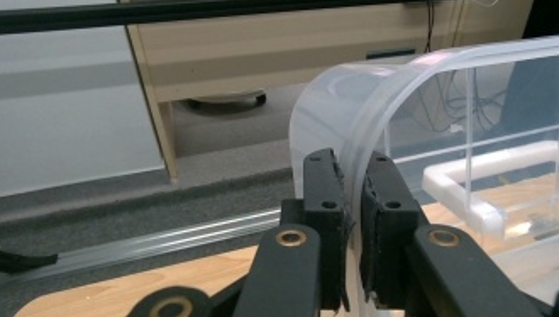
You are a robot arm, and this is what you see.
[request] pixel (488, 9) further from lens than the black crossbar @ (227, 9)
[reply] yep
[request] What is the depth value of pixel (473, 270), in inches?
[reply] Its depth is about 2.4 inches.
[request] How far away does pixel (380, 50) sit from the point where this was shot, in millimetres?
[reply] 1376 millimetres.
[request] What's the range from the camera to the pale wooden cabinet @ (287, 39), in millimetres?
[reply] 1271 millimetres.
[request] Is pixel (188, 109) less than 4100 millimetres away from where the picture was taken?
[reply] yep
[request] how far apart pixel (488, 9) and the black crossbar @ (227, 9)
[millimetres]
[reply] The distance is about 1091 millimetres.
